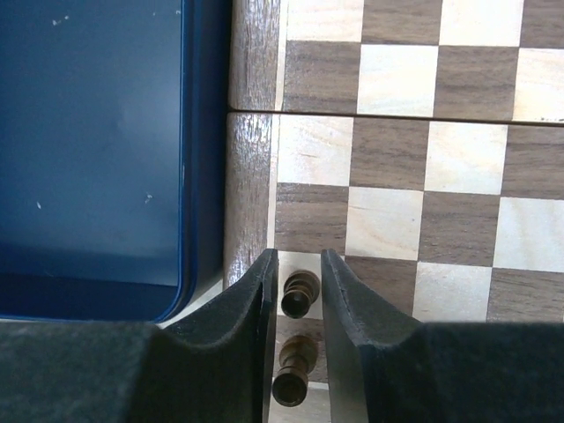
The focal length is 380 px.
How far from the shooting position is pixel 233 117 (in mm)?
165

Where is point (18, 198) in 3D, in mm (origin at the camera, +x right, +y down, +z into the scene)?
(-143, -7, 214)

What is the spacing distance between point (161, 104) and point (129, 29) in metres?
0.040

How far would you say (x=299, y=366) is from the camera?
0.155 meters

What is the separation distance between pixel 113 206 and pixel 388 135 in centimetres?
14.3

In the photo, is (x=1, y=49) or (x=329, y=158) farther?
(x=1, y=49)

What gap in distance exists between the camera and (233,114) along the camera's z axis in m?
0.165

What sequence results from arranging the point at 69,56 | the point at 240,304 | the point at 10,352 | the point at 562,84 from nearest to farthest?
the point at 10,352 → the point at 240,304 → the point at 562,84 → the point at 69,56

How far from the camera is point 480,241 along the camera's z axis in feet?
0.500

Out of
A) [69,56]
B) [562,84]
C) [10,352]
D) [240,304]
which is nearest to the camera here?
[10,352]

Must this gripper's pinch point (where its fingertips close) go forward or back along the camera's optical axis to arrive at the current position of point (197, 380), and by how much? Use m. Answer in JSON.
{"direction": "back", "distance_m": 0.100}

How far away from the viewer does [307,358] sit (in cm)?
16.3

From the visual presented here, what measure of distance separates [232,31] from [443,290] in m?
0.140

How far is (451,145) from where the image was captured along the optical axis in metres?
0.151

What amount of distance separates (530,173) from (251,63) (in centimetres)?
12.2

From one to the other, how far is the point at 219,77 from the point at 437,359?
5.75 inches

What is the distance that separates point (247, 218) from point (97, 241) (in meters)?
0.093

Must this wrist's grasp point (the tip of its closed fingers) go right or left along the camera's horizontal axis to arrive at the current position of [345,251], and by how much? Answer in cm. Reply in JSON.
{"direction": "right", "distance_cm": 2.0}

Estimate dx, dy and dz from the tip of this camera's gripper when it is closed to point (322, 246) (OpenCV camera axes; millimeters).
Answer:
(11, -3, 15)

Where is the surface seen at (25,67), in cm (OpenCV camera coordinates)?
(-13.3, -7.5, 20.6)

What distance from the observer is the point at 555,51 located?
14.1 cm

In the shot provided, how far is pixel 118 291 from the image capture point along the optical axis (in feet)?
0.627

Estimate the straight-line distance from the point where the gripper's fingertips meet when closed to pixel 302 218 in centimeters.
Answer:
2.1

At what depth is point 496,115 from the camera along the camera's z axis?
147 mm

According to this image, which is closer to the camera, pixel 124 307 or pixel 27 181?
pixel 124 307

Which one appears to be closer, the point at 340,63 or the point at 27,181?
the point at 340,63

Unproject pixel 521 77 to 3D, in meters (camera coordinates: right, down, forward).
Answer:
(0.093, -0.052, 0.144)
